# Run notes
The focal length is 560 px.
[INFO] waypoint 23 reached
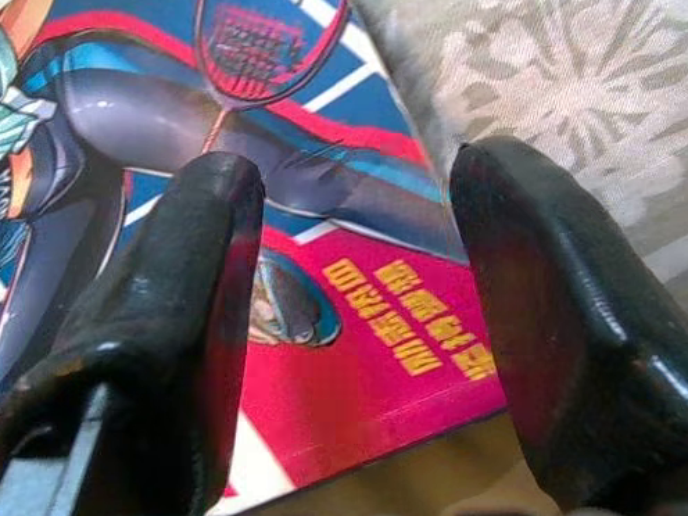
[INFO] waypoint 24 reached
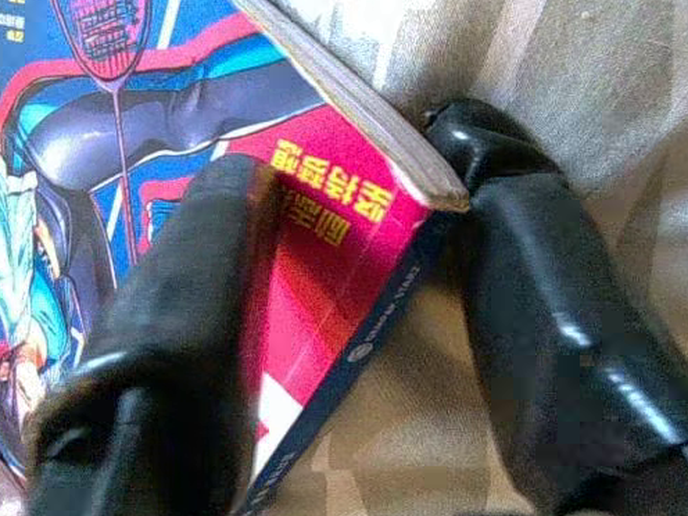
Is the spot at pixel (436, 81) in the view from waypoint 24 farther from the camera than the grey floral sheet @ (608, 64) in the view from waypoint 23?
no
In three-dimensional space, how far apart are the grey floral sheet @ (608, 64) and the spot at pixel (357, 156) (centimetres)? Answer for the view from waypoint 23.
around 5.8 centimeters
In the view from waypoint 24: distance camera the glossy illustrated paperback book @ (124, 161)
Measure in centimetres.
around 13.3 centimeters
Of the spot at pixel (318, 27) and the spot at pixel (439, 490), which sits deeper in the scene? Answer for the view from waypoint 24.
the spot at pixel (439, 490)
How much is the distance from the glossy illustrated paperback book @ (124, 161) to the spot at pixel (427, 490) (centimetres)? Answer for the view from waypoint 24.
around 10.6 centimeters
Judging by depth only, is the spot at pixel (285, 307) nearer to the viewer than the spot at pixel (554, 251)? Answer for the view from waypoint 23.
no
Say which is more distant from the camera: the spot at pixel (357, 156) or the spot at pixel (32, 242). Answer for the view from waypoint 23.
the spot at pixel (32, 242)
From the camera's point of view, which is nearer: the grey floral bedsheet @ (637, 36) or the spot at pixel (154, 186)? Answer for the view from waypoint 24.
the grey floral bedsheet @ (637, 36)
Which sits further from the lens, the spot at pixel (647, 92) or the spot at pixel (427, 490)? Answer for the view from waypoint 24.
the spot at pixel (427, 490)
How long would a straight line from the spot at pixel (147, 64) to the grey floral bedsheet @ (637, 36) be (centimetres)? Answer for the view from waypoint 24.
around 9.7 centimeters
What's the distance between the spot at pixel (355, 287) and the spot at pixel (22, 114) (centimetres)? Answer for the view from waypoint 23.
around 11.0 centimeters
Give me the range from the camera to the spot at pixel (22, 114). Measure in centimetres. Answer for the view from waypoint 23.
around 15.3 centimeters
